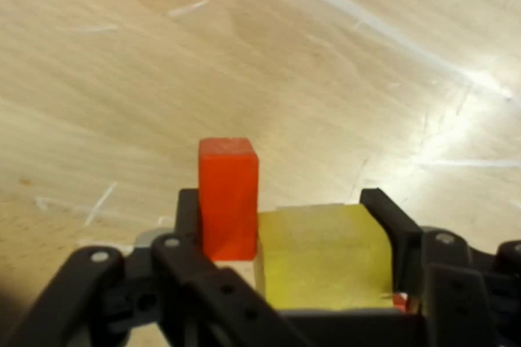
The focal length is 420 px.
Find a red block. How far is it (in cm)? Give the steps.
Position in the image: (229, 202)
Endpoints: (199, 199), (257, 199)
Apparent size = 257 − 199 = 58 px
Physical size ≈ 2.1 cm
Distance = focal length × physical size / apparent size = 420 × 2.1 / 58 = 15.2 cm
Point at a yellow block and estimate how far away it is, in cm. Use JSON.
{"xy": [329, 256], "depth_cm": 13.7}
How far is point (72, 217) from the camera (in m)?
0.223
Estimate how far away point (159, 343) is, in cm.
24.7
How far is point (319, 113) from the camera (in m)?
0.216
